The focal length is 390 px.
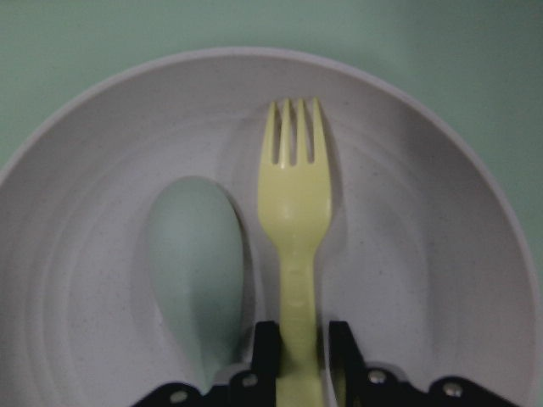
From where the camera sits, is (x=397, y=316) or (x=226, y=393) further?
(x=397, y=316)

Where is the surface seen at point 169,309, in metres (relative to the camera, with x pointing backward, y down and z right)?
(-0.149, 0.040, -0.039)

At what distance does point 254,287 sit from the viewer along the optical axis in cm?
15.9

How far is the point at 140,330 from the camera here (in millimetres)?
159

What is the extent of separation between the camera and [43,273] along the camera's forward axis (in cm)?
14.7

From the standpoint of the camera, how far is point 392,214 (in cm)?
15.1

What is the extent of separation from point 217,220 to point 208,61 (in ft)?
0.184

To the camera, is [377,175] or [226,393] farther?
[377,175]

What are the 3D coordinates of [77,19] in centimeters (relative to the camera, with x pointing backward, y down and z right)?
(-15.5, -7.4, -7.7)

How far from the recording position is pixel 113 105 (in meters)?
0.130

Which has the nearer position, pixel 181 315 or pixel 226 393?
pixel 226 393

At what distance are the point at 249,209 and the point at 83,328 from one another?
0.081 metres

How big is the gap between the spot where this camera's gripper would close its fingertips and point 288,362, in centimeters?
1.4

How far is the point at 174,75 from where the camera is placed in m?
0.128

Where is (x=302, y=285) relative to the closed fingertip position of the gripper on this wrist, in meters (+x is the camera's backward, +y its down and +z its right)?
(0.011, -0.027, -0.001)

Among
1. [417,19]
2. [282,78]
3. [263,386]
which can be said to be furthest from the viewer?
[417,19]

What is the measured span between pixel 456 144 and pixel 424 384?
9.8 cm

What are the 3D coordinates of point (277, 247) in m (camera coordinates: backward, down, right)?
(-0.150, 0.016, 0.002)

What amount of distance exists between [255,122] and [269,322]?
79mm

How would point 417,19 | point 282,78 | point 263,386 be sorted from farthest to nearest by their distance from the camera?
point 417,19
point 282,78
point 263,386

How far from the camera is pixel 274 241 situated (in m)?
0.150

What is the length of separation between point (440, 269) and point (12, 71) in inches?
7.31

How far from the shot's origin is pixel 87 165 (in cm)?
14.1

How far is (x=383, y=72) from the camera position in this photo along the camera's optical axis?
0.510 feet

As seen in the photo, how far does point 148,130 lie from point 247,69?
0.042 m

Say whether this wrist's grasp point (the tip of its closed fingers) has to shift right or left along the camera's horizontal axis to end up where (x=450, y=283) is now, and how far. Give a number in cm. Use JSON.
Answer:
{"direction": "right", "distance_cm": 5.5}
